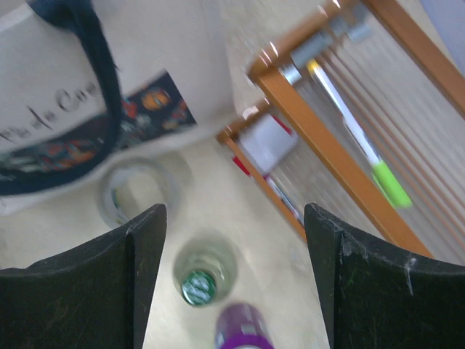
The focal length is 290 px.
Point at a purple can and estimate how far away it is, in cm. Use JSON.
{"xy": [241, 327], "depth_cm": 29.4}
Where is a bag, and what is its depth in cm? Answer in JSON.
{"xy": [59, 148], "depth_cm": 20.6}
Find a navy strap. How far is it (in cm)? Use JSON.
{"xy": [75, 16], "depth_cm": 12.9}
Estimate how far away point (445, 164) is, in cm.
40.1
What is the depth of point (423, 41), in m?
0.247
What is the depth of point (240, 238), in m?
0.385
